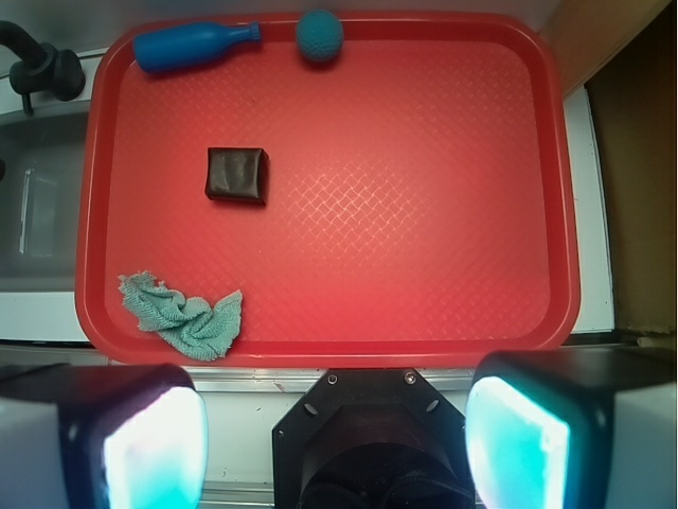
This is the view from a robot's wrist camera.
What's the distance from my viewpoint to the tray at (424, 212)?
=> ~310 mm
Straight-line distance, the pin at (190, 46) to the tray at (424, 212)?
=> ~262 mm
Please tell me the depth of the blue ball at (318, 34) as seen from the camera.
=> ~301 mm
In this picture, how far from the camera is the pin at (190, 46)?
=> ~309 mm
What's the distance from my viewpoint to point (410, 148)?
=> ~316 mm
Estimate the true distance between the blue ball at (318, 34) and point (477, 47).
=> ~156 mm
